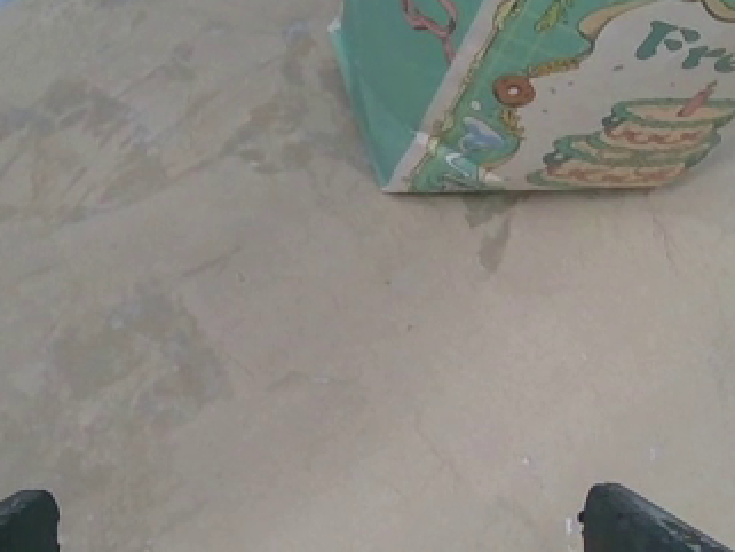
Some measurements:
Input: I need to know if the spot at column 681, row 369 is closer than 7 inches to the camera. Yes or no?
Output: No
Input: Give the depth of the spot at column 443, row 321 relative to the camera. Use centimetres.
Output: 46.6 centimetres
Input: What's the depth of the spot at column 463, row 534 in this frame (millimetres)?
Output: 414 millimetres
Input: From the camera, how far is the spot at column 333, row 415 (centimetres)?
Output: 44.3 centimetres
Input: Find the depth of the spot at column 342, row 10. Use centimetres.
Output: 56.4 centimetres
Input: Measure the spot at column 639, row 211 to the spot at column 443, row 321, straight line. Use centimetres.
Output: 12.8 centimetres
